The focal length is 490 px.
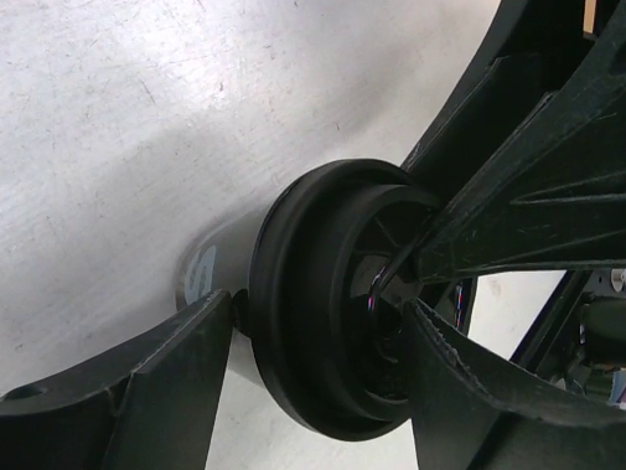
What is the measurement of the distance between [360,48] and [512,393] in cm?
25.5

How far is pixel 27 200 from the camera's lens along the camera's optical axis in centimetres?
18.2

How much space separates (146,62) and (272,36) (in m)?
0.070

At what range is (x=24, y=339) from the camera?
17.8 cm

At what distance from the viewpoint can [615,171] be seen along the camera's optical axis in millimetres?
135

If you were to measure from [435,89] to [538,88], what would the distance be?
0.572ft

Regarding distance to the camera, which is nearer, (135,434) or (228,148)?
(135,434)

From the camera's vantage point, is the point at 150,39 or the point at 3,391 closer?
the point at 3,391

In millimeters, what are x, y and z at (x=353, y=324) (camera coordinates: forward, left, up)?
(137, -12, -25)

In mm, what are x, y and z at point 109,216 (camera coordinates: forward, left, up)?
(199, 82, 7)

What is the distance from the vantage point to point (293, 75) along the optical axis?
25.9 centimetres

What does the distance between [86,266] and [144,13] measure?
0.111 metres

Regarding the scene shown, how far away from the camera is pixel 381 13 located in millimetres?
304

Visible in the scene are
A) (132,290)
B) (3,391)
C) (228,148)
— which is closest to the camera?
(3,391)

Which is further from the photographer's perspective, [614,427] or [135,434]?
[135,434]

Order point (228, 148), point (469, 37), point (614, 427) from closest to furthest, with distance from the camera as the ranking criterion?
point (614, 427), point (228, 148), point (469, 37)

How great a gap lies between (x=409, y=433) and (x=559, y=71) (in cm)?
22.3

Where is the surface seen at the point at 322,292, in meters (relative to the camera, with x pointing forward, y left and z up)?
(0.131, -0.003, -0.015)

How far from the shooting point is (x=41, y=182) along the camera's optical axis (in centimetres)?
18.6

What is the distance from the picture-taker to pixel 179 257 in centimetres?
21.5

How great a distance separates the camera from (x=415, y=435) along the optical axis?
0.385ft

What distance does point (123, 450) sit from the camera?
2.98 inches

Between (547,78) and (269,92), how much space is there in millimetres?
135
